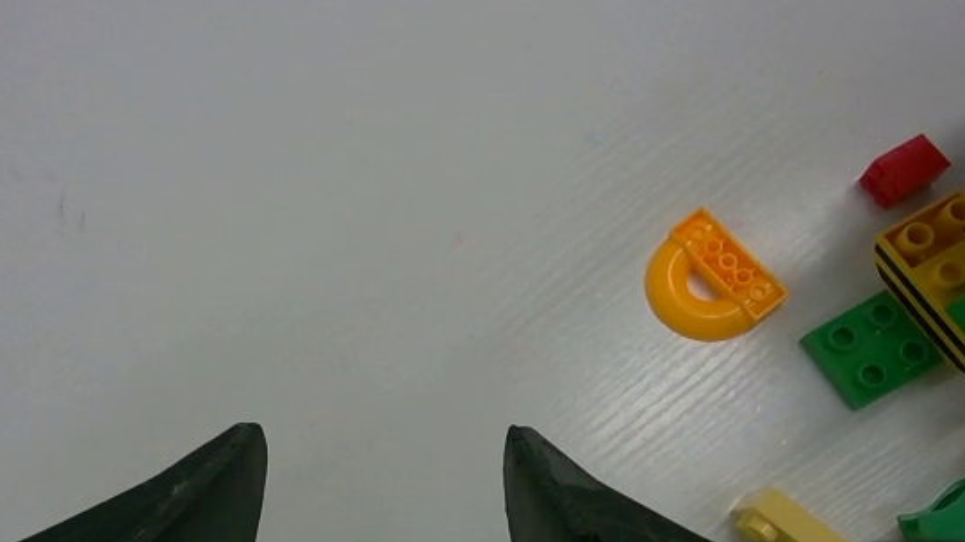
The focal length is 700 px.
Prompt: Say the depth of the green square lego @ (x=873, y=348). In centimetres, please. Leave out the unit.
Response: 24.6

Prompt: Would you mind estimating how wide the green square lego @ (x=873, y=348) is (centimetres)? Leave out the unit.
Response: 3.4

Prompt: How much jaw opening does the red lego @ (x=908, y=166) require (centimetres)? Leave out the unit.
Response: 1.8

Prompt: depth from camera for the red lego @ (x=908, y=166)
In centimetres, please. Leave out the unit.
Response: 25.3

